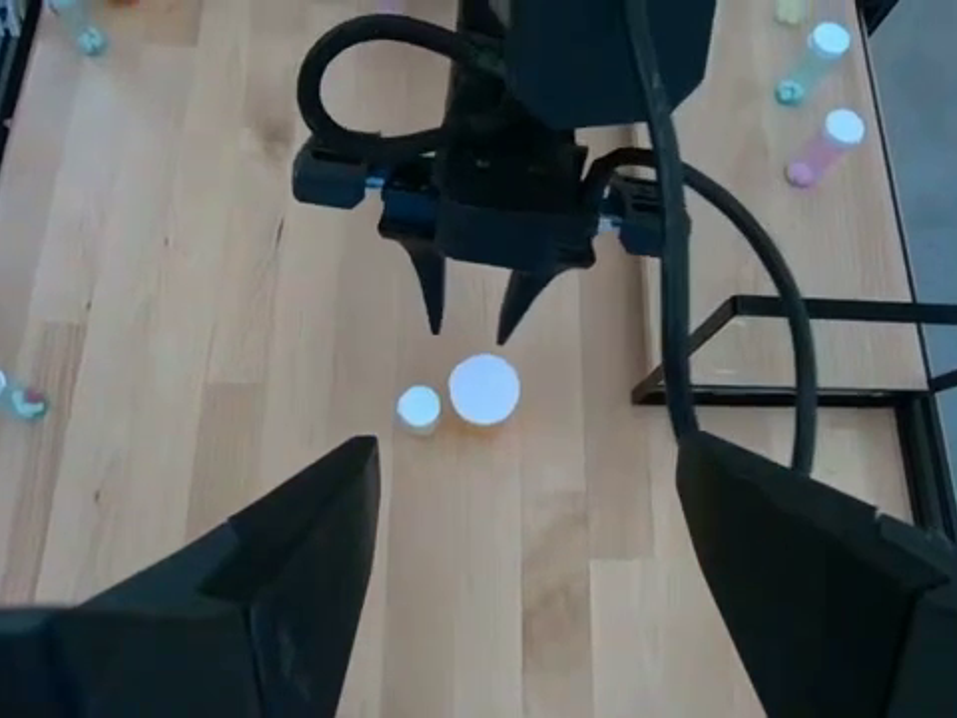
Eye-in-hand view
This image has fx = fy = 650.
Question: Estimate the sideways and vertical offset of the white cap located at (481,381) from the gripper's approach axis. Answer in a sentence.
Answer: Move the gripper 0.2in to the left and 4.2in down.

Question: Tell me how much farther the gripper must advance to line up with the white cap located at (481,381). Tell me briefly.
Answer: 11.2in.

